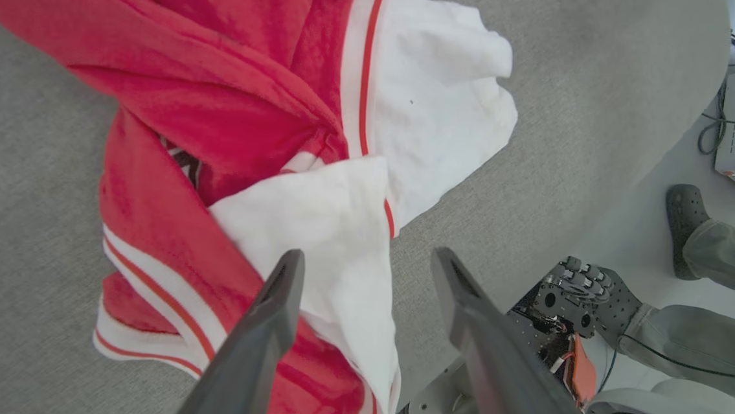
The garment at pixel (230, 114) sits 0.136m from the camera.
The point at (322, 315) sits 0.133m from the camera.
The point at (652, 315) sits 0.704m from the camera.
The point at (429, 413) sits 0.473m from the camera.
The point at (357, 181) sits 0.127m from the camera.
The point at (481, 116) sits 0.199m from the camera.
